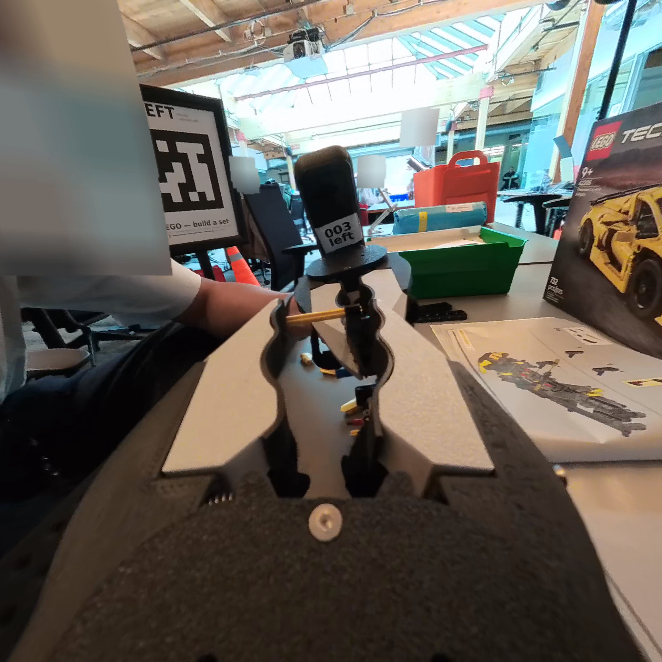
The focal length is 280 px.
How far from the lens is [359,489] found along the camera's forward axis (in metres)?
0.22

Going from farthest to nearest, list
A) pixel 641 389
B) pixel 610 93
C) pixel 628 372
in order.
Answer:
1. pixel 610 93
2. pixel 628 372
3. pixel 641 389

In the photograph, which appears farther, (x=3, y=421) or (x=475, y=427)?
(x=3, y=421)

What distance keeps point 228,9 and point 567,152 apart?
15.776ft

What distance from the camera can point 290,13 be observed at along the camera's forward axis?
388.8 centimetres

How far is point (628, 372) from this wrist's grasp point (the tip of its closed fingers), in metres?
0.34

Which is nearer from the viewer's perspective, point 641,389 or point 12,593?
point 12,593

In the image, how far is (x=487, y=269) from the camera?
0.52 m

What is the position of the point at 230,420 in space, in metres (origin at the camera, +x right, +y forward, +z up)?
(-0.026, 0.073, -0.024)

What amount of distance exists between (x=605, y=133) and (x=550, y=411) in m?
0.39

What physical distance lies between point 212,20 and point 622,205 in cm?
567.5

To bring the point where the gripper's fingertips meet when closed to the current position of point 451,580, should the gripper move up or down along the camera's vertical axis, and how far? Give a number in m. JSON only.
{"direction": "down", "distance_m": 0.054}

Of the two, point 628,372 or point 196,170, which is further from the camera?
point 196,170

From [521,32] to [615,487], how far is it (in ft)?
22.74

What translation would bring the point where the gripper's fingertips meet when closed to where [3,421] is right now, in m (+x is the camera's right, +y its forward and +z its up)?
(-0.462, 0.241, -0.143)

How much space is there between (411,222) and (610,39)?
18.454 ft

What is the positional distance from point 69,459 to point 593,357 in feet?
2.30

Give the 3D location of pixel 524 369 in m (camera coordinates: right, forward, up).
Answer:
(0.224, 0.321, -0.044)

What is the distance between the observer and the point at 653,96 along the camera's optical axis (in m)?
4.09

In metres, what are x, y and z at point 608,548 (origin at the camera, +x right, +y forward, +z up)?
(0.163, 0.164, -0.128)

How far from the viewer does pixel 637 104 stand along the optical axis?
4.26m

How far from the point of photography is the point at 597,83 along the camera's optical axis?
419.6 centimetres

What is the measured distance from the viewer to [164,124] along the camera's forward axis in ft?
1.85

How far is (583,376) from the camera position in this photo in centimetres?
29.3

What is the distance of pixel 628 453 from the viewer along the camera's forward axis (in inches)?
8.03

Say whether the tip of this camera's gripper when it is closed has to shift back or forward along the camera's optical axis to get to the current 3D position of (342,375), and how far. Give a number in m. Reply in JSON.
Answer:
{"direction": "forward", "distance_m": 0.199}

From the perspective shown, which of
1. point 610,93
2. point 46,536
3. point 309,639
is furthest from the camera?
point 610,93
